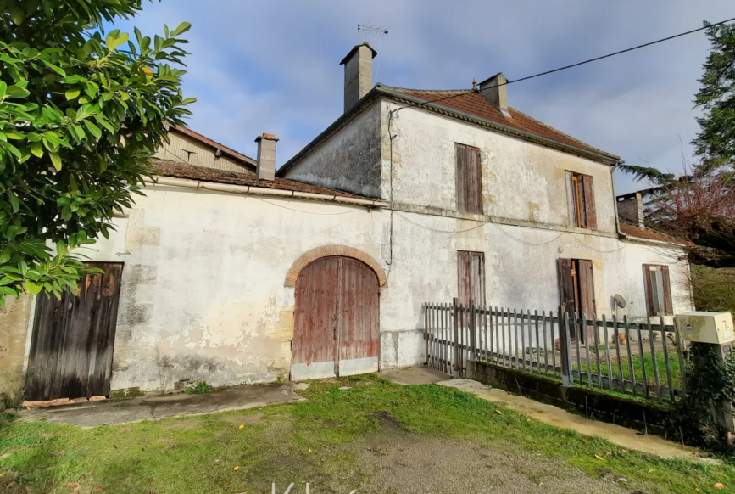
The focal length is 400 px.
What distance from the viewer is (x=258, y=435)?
5.22m

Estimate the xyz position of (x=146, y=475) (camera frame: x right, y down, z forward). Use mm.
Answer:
(-2131, 2176, 4068)

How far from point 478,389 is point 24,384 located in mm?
7398

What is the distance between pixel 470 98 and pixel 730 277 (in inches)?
420

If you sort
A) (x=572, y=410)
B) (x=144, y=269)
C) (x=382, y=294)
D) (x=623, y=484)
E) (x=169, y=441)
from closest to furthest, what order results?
(x=623, y=484) < (x=169, y=441) < (x=572, y=410) < (x=144, y=269) < (x=382, y=294)

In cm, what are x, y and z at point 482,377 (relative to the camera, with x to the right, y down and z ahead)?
(220, 244, 790)

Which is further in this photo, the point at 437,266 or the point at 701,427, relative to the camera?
the point at 437,266

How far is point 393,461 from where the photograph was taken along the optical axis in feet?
14.6

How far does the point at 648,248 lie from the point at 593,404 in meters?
12.3

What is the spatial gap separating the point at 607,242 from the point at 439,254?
7.51 meters

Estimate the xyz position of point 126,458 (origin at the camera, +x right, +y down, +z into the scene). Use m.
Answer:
(-2.54, 2.21, 4.45)

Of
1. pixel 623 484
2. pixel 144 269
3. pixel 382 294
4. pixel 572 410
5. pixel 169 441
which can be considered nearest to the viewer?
pixel 623 484

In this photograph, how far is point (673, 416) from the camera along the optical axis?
4.90 meters

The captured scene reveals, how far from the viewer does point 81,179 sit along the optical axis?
8.84ft

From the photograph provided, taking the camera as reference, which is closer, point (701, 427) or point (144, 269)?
point (701, 427)

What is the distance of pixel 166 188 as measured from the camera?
7.30 m

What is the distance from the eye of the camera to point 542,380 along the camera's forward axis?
21.6ft

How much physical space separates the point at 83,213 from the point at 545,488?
14.5ft

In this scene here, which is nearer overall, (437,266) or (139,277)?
(139,277)

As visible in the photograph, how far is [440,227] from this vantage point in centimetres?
1040

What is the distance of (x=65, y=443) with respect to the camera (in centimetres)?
485

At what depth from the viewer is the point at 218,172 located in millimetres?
11019

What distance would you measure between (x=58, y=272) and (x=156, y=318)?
532 cm
